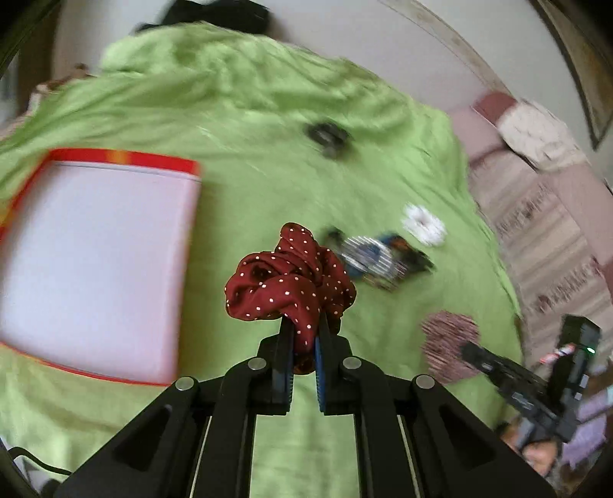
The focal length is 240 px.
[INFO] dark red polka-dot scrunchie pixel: [287, 283]
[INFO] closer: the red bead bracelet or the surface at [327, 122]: no red bead bracelet in this image
